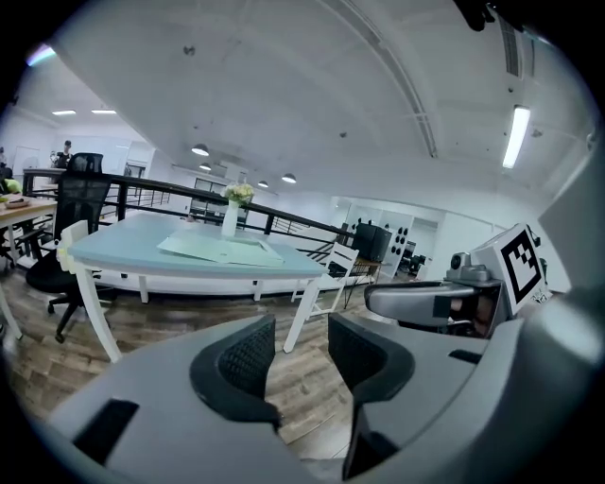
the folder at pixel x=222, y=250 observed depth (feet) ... 2.0
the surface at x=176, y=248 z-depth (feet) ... 1.5
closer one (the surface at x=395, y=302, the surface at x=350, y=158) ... surface at x=395, y=302
